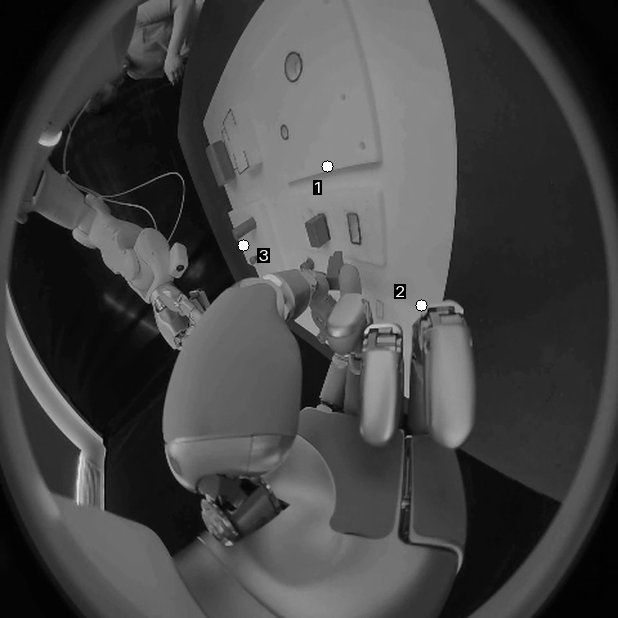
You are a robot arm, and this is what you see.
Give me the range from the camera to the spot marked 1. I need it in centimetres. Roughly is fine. 12
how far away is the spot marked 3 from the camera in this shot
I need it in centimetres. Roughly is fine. 34
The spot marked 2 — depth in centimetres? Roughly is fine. 13
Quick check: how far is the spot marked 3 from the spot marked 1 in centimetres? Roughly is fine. 27
